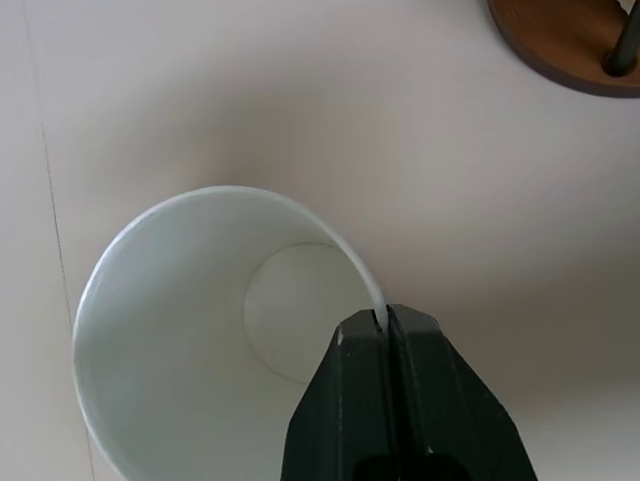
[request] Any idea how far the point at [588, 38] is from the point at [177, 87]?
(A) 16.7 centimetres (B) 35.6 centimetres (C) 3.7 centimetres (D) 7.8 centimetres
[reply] A
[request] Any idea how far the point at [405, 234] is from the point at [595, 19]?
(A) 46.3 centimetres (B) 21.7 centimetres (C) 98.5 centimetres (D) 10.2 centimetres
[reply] D
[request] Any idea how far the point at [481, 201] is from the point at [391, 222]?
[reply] 3.4 centimetres
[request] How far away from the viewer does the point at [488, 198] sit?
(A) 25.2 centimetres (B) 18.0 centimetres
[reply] B
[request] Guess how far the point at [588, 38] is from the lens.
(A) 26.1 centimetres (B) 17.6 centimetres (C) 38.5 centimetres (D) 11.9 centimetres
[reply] B
